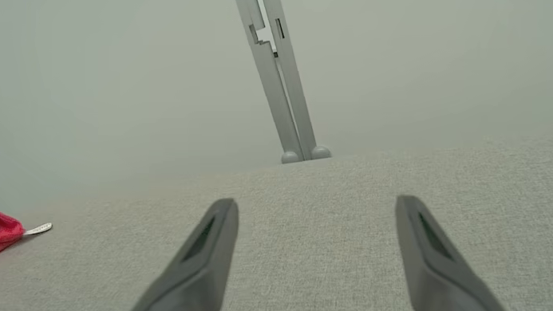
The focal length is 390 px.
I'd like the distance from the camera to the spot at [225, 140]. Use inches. 34.4 in
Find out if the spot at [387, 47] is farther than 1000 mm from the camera No
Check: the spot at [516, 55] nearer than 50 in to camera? Yes
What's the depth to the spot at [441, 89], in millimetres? 722 mm
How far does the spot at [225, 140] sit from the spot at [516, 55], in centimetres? 58.5 cm
